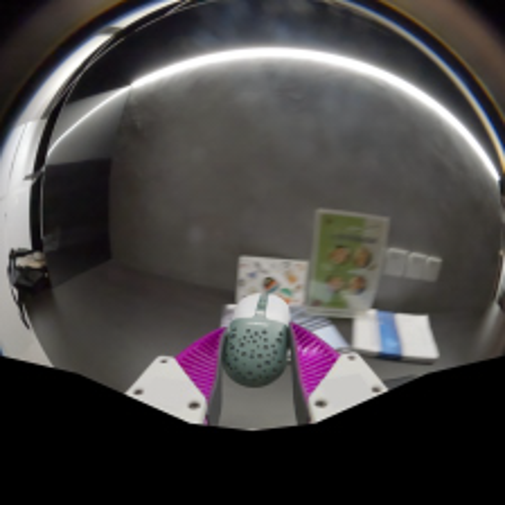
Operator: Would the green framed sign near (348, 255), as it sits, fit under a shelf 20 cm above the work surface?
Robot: no
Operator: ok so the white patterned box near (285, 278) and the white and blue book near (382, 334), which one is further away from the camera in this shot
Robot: the white patterned box
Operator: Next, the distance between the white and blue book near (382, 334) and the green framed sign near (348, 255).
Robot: 25.6 cm
